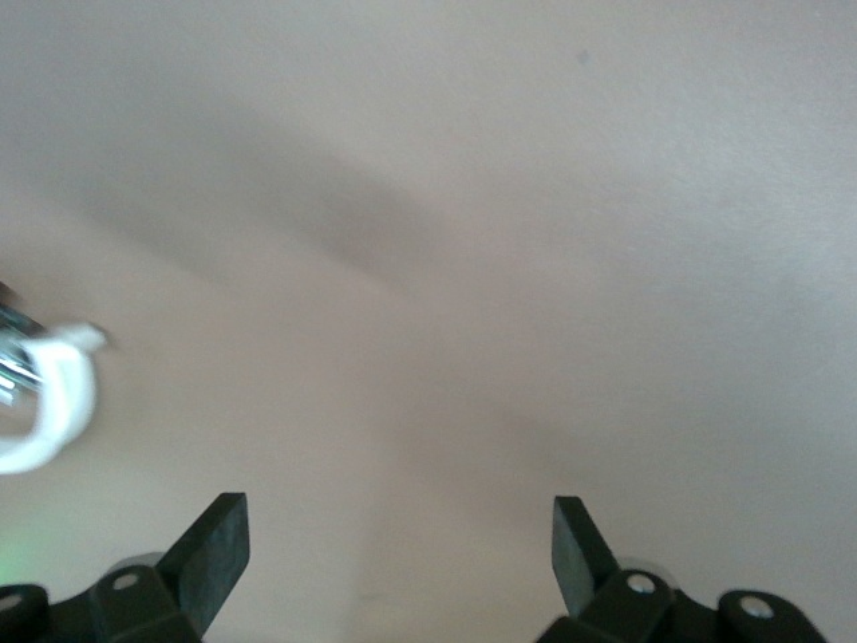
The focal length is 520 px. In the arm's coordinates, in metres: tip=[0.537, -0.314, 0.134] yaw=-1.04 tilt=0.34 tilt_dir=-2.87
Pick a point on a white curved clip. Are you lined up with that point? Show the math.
White curved clip: pixel (60, 358)
Going straight down, the gripper lands at: (435, 336)
Gap right in the image ≈ -0.215 m
Gap up in the image ≈ -0.009 m
Image right, in the arm's axes = (cos(yaw), sin(yaw)) = (cos(-1.04), sin(-1.04)) = (0.506, -0.862)
Image up, in the arm's axes = (-sin(yaw), cos(yaw)) = (0.862, 0.506)
Move = gap right × image right + gap up × image up = -0.215 × (0.506, -0.862) + (-0.009) × (0.862, 0.506) = (-0.117, 0.181) m
New position = tip + move = (0.537, -0.314) + (-0.117, 0.181) = (0.420, -0.133) m
Distance to move = √((-0.117)² + 0.181²) = 0.216 m
Lined up (within 0.02 m)? 0.216 ≥ 0.02, so no
